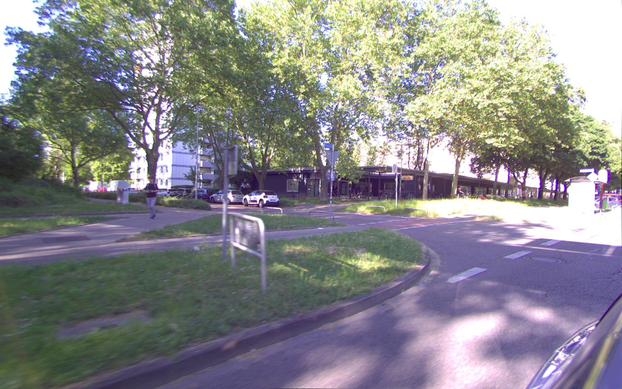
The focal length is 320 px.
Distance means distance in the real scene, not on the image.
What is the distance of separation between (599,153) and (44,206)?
2326 inches

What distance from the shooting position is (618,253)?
7.88 metres

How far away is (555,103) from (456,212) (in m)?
17.5

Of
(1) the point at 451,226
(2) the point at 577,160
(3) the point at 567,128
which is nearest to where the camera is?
(1) the point at 451,226

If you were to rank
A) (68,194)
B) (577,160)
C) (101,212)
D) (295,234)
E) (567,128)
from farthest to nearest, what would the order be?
(577,160)
(567,128)
(68,194)
(101,212)
(295,234)

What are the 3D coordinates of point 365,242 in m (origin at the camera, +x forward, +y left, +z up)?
(8.19, -1.50, -1.26)

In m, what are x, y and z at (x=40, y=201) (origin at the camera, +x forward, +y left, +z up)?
(16.23, 13.47, -0.53)

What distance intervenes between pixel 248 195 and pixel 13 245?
70.0ft

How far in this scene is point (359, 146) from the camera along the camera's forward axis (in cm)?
6717

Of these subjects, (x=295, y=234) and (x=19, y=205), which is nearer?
(x=295, y=234)

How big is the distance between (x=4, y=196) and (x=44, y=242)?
11.1m

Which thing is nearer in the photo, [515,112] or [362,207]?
[362,207]

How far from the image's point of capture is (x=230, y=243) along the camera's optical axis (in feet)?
25.9

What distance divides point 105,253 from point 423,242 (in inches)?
296

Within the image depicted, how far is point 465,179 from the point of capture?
186 feet

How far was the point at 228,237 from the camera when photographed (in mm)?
9500

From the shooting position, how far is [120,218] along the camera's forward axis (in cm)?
1336

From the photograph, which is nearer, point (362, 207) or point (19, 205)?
point (19, 205)

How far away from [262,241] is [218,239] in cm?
157

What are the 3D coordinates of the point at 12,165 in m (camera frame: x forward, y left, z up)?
(19.76, 18.06, 1.50)

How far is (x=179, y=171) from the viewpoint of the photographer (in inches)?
2774

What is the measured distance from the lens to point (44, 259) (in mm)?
6181

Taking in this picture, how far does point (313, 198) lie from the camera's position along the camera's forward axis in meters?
35.2
